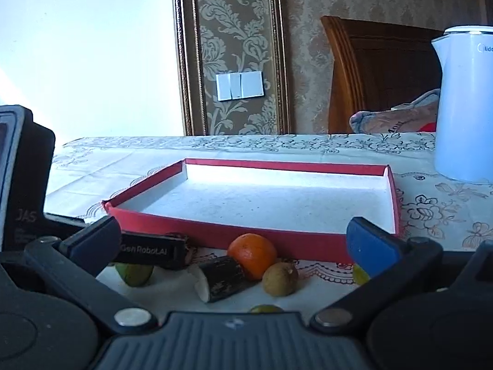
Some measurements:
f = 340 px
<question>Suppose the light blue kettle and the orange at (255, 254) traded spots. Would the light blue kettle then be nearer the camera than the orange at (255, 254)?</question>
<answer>Yes</answer>
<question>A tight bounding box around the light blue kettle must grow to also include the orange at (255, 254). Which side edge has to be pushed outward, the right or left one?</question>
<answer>Left</answer>
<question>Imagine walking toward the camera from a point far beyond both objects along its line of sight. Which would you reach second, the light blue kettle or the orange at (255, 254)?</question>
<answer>The orange</answer>
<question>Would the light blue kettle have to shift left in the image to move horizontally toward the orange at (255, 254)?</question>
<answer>Yes</answer>
